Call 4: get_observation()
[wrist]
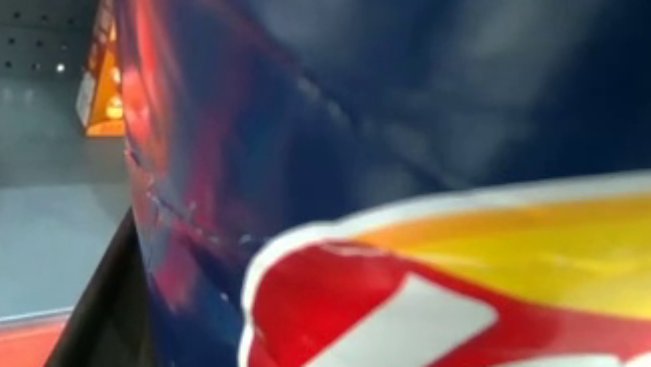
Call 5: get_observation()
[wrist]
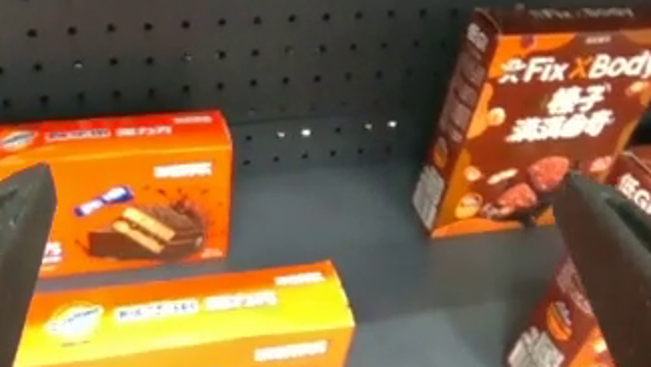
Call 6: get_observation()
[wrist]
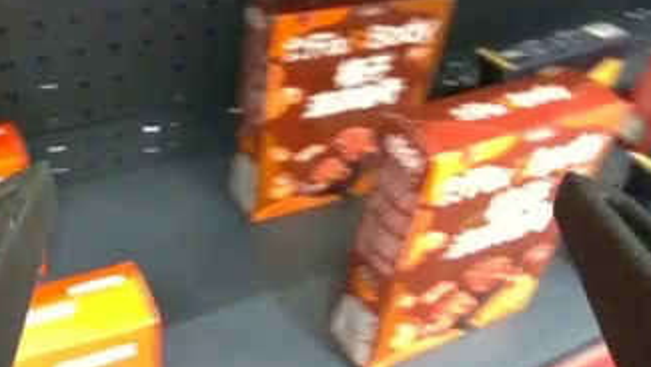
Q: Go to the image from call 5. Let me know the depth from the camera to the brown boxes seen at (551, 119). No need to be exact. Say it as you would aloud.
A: Forty-seven centimetres
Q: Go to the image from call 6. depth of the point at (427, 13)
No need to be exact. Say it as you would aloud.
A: Forty-eight centimetres
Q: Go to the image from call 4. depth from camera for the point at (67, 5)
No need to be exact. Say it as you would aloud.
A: Fifty-eight centimetres
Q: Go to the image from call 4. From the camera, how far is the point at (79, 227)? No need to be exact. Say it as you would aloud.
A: Forty-seven centimetres
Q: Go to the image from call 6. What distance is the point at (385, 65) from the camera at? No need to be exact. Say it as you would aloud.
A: Forty-nine centimetres
